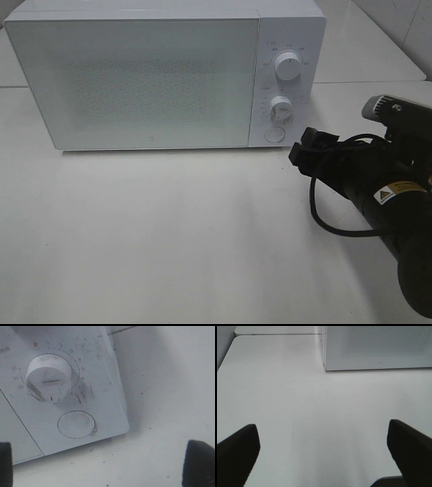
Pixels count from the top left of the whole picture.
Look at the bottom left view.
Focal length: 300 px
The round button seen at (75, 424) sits 160 millimeters from the gripper's fingertips.
